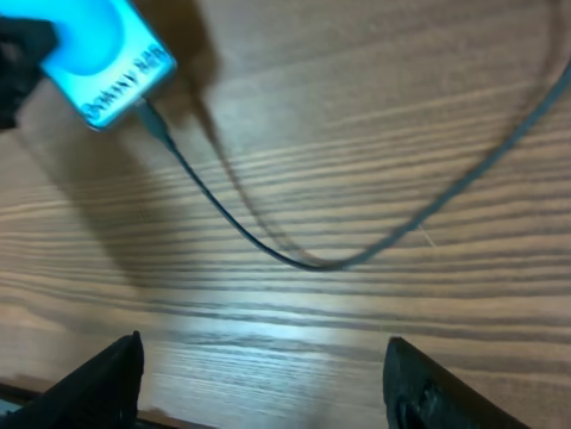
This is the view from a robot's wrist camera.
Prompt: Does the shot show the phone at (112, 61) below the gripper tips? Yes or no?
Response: No.

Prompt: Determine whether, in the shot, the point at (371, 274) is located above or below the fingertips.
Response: In the shot, the point at (371, 274) is above the fingertips.

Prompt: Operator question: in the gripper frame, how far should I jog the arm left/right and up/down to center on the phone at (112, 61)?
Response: Move 9.2 centimetres left and 5.8 centimetres up.

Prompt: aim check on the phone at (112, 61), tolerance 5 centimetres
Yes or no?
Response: no

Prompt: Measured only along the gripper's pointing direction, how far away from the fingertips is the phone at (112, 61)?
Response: Something like 17.8 centimetres.

